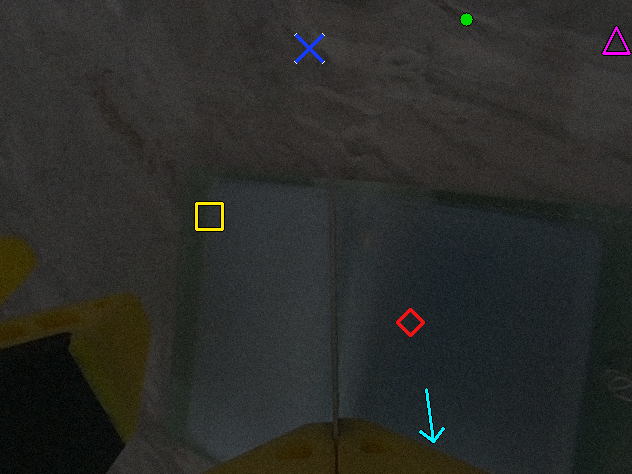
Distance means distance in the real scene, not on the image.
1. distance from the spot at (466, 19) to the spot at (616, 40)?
3.7 centimetres.
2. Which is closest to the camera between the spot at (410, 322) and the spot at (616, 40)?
The spot at (616, 40).
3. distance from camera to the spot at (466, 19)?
13.5 centimetres.
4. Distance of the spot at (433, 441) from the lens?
13.7 centimetres.
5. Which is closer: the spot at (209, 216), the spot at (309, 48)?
The spot at (309, 48).
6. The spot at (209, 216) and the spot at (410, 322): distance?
9.5 centimetres.
